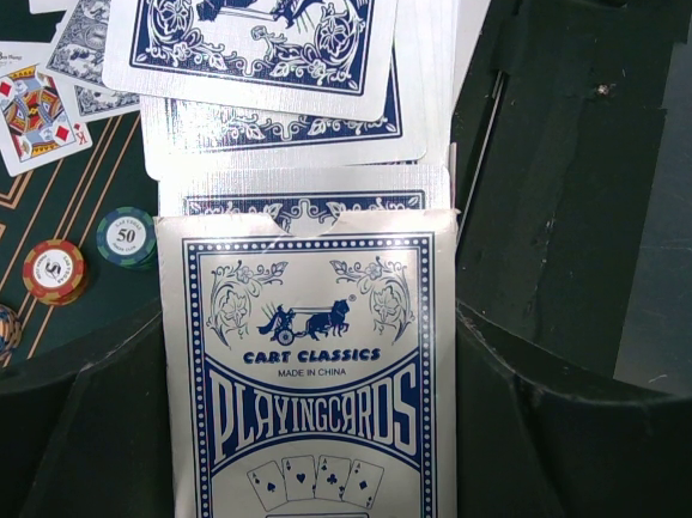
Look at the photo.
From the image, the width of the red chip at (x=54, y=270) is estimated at 43 millimetres.
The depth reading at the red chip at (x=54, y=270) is 313 millimetres.
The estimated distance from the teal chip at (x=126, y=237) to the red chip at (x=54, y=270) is 54 millimetres.
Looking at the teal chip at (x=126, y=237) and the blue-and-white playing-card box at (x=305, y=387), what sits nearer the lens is the blue-and-white playing-card box.
